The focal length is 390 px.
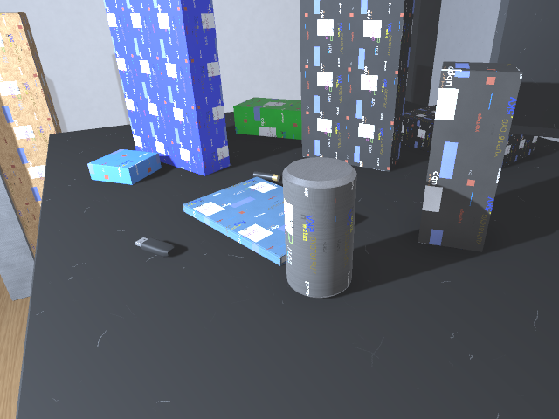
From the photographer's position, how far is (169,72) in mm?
625

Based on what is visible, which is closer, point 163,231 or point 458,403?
point 458,403

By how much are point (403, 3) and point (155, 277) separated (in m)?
0.485

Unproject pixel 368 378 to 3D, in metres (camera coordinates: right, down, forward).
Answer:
(0.067, 0.127, 0.292)

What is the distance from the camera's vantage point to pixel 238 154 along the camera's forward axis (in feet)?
2.491

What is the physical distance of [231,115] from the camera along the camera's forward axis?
1.039 meters

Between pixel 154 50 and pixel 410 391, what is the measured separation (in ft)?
1.935

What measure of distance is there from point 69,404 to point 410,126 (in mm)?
687

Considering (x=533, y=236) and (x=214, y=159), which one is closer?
(x=533, y=236)

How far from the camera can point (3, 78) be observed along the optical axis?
1457 mm

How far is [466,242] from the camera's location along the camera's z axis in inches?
16.97

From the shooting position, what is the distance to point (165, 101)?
2.163ft

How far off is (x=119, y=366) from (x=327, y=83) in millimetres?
512

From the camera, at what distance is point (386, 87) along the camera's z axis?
0.600m

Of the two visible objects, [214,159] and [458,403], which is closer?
[458,403]

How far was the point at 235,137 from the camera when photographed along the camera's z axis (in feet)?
2.830

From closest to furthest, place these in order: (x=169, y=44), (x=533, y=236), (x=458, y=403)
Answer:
(x=458, y=403) → (x=533, y=236) → (x=169, y=44)

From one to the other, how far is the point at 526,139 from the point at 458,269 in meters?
0.411

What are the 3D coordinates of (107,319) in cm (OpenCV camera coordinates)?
(-15.3, 9.8, 36.9)

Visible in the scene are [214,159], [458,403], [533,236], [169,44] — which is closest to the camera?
[458,403]

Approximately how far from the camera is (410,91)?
1771 millimetres

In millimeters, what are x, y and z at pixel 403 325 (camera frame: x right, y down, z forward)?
(109, 102, 338)

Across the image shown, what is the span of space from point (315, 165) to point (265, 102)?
0.573 meters
